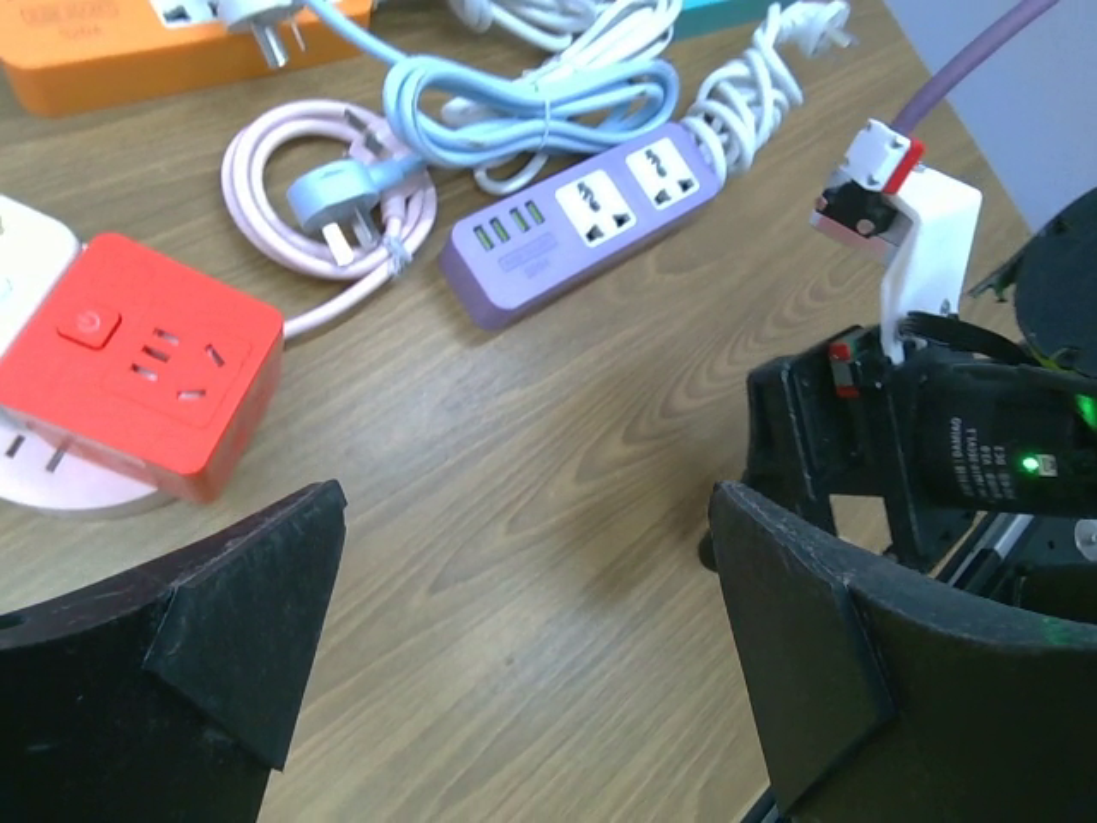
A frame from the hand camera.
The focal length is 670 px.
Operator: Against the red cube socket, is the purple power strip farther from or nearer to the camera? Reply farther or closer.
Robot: Farther.
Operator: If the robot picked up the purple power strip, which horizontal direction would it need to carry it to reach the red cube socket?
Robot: Left.
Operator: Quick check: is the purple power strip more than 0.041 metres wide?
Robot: Yes.
